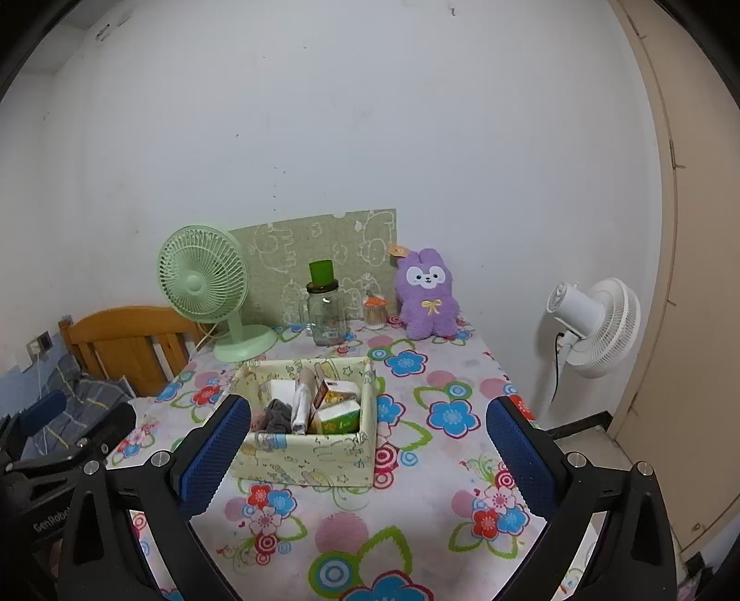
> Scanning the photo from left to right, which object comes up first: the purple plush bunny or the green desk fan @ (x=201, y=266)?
the green desk fan
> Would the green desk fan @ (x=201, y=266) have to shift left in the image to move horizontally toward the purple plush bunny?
no
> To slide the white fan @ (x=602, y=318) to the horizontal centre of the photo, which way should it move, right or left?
left
